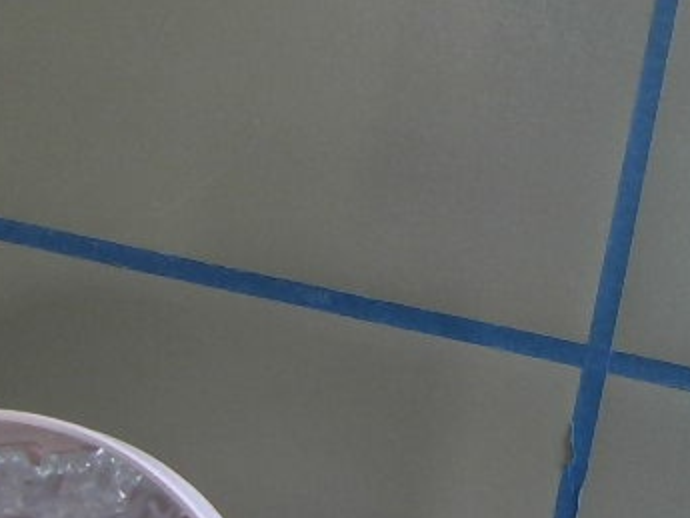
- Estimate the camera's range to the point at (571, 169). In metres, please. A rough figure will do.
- around 0.39 metres
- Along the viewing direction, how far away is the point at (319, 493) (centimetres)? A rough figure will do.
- around 40 centimetres
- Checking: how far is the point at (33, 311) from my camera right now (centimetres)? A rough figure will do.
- around 42 centimetres
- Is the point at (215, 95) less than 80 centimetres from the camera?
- yes
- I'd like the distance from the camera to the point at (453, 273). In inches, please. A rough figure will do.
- around 16 inches
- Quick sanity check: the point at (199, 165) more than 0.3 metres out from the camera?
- yes
